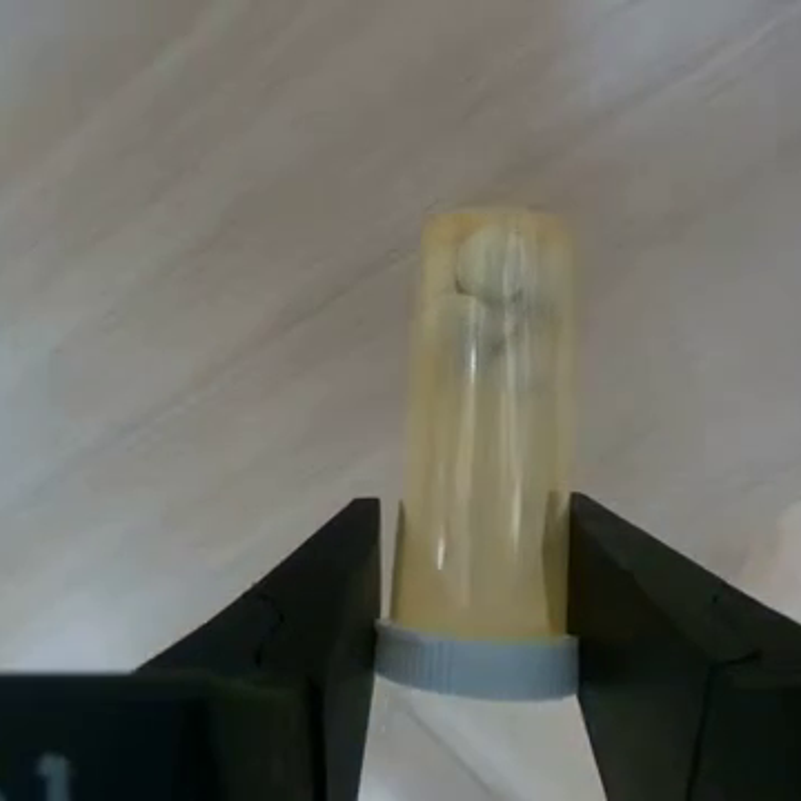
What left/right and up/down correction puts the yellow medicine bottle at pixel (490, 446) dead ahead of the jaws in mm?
1 millimetre right, 18 millimetres up
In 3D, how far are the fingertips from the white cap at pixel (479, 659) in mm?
29 millimetres
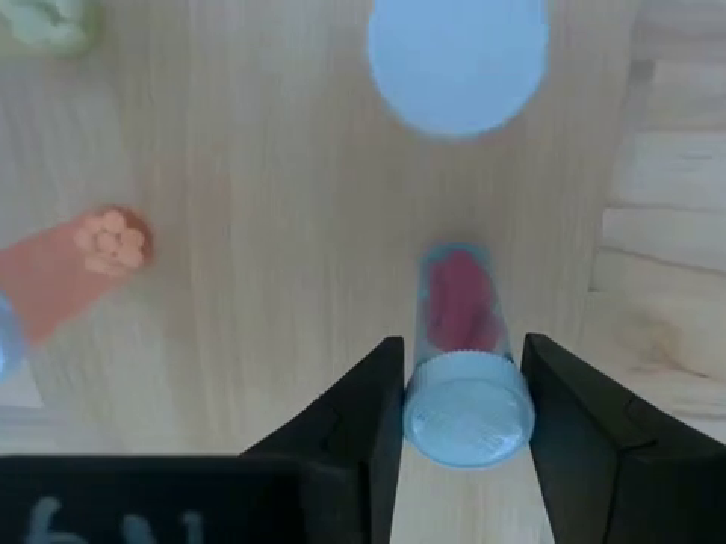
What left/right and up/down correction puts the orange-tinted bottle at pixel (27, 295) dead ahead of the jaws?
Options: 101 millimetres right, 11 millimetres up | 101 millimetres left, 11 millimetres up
101 millimetres left, 11 millimetres up
